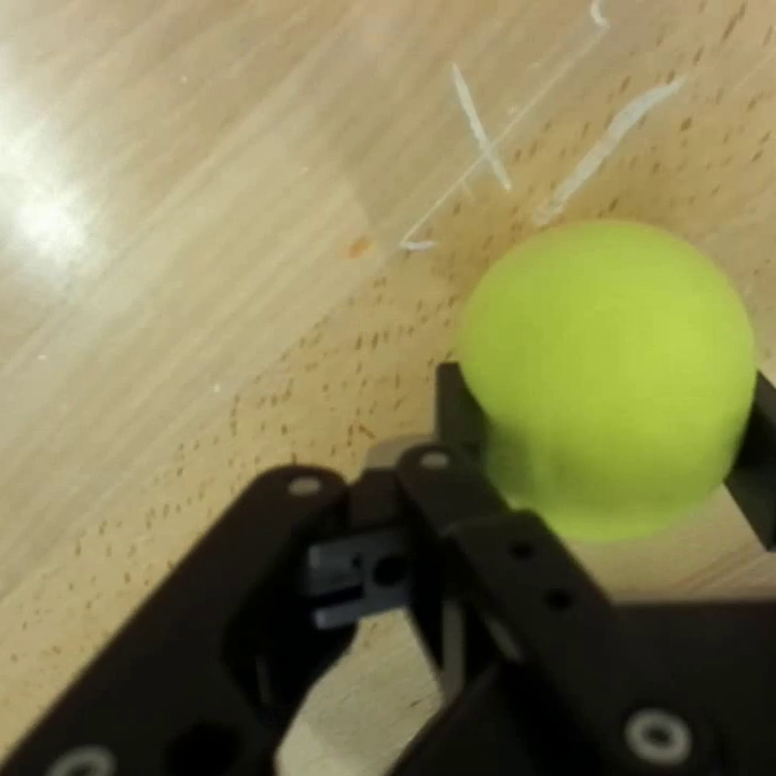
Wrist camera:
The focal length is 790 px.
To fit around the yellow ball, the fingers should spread 52 mm.
